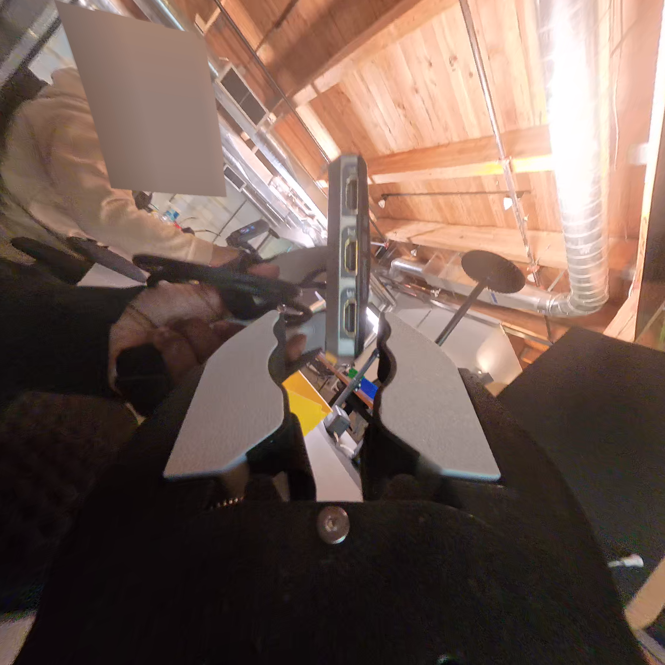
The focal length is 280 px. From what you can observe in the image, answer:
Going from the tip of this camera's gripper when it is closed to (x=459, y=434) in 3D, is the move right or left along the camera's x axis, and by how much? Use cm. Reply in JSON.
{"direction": "right", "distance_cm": 3.3}

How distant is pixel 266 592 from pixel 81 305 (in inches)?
7.95

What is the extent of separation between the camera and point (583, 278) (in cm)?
237.1

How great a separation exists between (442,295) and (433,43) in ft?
10.53

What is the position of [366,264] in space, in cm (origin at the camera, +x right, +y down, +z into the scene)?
(1.6, -3.2, 13.1)

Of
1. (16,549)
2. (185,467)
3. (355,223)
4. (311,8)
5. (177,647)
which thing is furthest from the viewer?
(311,8)

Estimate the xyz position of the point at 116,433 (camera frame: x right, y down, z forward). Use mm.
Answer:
(-197, 92, 254)

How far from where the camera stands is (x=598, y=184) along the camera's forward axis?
1.75 m

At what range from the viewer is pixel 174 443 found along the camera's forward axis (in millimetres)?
68

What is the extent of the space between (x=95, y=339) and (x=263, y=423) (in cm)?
15.8

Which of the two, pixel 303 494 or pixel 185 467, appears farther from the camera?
pixel 303 494

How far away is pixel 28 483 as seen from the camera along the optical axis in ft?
0.57

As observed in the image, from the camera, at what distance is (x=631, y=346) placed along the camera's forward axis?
56.4 centimetres

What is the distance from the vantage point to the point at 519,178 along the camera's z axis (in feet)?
9.61

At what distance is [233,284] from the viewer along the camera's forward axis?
17.5 centimetres

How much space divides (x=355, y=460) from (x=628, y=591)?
0.47 metres

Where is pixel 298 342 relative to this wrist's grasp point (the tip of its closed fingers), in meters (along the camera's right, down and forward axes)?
(-0.023, 0.015, 0.040)

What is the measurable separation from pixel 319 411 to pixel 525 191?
12.045ft

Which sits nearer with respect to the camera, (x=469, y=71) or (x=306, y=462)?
(x=306, y=462)

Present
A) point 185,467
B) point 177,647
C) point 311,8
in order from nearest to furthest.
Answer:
point 177,647
point 185,467
point 311,8

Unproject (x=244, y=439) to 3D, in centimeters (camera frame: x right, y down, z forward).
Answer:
(-2.2, 2.6, 6.9)

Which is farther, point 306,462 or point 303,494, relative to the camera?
point 306,462

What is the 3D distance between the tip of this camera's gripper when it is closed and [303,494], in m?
0.31

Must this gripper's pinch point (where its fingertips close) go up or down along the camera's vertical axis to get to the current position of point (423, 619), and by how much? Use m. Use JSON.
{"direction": "down", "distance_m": 0.049}

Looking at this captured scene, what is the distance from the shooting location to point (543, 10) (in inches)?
48.82

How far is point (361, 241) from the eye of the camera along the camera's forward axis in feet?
0.41

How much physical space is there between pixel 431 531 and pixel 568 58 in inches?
84.46
